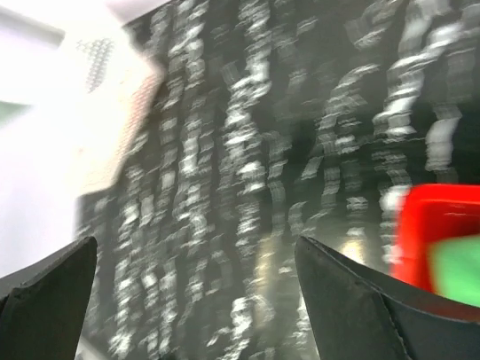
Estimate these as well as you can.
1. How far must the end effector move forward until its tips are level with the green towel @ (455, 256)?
about 0.058 metres
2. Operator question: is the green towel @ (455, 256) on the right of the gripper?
yes
